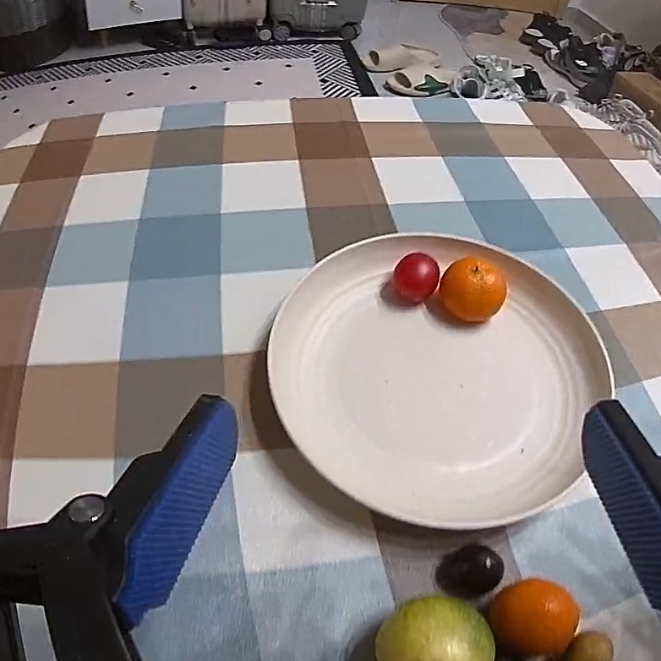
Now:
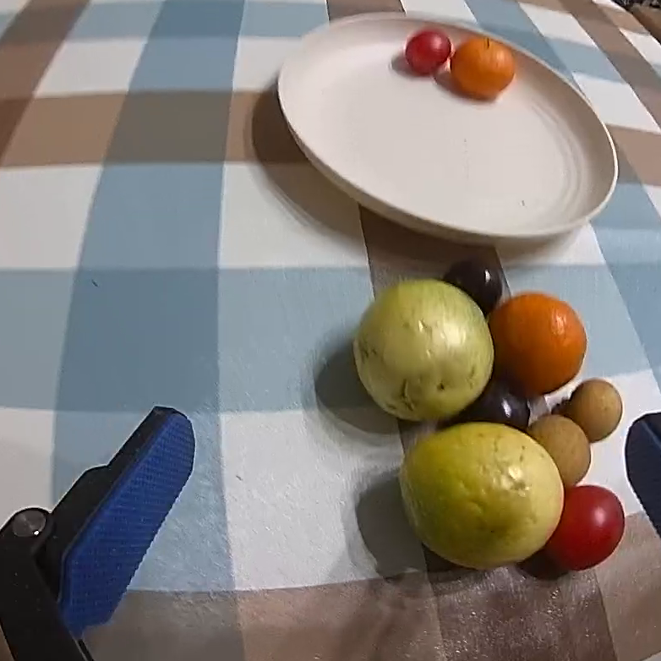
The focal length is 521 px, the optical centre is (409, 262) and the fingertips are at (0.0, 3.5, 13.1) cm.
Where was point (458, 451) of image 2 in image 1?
out of view
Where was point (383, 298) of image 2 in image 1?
[396, 621]
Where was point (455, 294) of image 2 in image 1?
[458, 617]
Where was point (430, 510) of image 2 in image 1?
out of view
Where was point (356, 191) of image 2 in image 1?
[364, 502]
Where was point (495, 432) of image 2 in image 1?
out of view
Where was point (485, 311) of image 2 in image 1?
[486, 609]
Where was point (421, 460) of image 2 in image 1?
out of view
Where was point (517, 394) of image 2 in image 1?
out of view
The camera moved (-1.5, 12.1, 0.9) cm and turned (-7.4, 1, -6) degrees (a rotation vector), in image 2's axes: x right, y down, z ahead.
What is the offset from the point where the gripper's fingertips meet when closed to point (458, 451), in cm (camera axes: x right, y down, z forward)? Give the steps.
In image 1: out of view, so can't triangulate
Estimated depth ≈ 16.6 cm
Right of the camera ≈ 1.6 cm
Down from the camera ≈ 6.3 cm
Offset = (right, down, depth) - fingertips = (1.6, 6.3, 16.6) - (0.0, 3.5, 13.1) = (1.6, 2.8, 3.5) cm
Between the fingers? no
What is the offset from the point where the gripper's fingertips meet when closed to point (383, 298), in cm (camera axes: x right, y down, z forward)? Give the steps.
In image 1: (396, 621)
Lens distortion: too large to triangulate
Estimated depth ≈ 19.8 cm
Right of the camera = (x - centre x) × depth / focal length = (383 - 409) × 19.8 / 521 = -1.0 cm
Down from the camera = (y - centre y) × depth / focal length = (298 - 262) × 19.8 / 521 = 1.4 cm
Offset = (right, down, depth) - fingertips = (-1.0, 1.4, 19.8) - (0.0, 3.5, 13.1) = (-1.0, -2.1, 6.7) cm
Between the fingers? no
